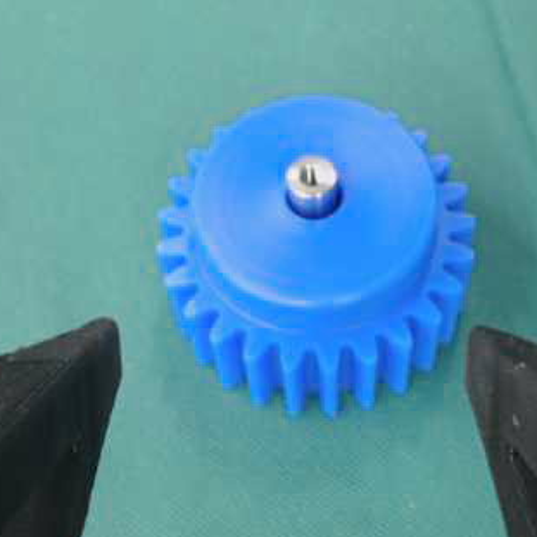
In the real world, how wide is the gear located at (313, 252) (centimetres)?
7.8
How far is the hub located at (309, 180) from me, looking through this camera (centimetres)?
26.6
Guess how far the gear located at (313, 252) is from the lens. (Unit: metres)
0.259
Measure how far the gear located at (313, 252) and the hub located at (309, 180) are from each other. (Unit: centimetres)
1.9
